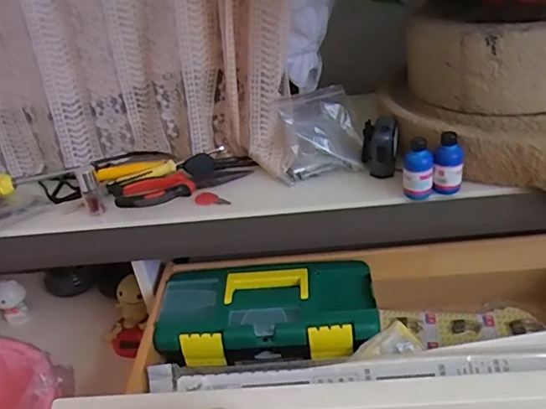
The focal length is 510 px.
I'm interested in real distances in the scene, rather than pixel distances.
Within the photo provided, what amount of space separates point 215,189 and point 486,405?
1.136 ft

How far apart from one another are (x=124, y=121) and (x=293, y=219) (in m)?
0.25

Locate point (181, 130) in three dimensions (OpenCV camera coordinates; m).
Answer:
(-0.113, -0.092, 0.630)

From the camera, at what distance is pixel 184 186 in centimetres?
57.5

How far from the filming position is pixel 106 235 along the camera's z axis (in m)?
0.55

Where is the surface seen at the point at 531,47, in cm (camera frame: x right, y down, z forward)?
(23.7, -14.4, 46.8)

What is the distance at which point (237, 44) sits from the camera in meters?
0.57

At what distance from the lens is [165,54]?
575 millimetres

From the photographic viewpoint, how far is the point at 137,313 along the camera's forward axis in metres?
0.77

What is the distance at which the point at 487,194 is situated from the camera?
0.52m

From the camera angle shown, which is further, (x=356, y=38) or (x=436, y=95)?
(x=356, y=38)

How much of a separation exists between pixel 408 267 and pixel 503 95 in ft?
0.79

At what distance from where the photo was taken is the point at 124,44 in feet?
1.91

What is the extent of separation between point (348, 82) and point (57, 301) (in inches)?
24.76

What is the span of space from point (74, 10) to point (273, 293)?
1.269 feet

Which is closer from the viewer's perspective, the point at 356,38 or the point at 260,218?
the point at 260,218

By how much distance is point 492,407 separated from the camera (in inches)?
15.62

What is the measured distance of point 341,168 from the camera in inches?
22.73

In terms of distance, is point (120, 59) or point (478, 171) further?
point (120, 59)

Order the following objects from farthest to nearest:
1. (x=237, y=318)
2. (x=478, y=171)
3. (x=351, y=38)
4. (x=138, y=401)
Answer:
(x=351, y=38) > (x=237, y=318) > (x=478, y=171) > (x=138, y=401)

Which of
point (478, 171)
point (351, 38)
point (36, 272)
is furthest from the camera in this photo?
point (36, 272)

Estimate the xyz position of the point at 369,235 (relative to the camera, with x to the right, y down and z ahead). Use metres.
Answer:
(0.107, 0.034, 0.565)

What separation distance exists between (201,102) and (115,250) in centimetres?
19.8
